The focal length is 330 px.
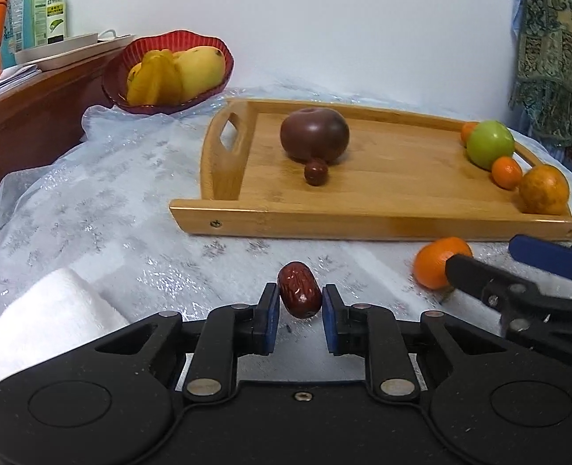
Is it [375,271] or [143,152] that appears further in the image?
[143,152]

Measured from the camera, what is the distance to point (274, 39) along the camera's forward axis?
24.82 inches

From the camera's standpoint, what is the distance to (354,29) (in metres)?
0.61

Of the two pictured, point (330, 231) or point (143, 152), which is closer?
point (330, 231)

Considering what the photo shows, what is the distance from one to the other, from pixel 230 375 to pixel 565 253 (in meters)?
0.18

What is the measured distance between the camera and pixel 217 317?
96 millimetres

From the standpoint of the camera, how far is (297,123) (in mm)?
289

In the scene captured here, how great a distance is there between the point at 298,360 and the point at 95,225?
0.640 feet

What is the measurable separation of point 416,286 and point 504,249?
10.2cm

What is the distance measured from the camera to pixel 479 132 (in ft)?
1.04

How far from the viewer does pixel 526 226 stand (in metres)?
0.23

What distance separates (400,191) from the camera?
0.28m

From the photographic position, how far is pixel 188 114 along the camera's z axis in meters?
0.43

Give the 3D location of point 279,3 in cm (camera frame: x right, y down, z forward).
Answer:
(-2.0, -48.3, 58.0)

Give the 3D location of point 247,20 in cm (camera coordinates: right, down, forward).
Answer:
(-8.9, -45.3, 60.2)

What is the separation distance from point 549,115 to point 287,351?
78.2 centimetres

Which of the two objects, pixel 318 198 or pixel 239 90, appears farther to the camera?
pixel 239 90
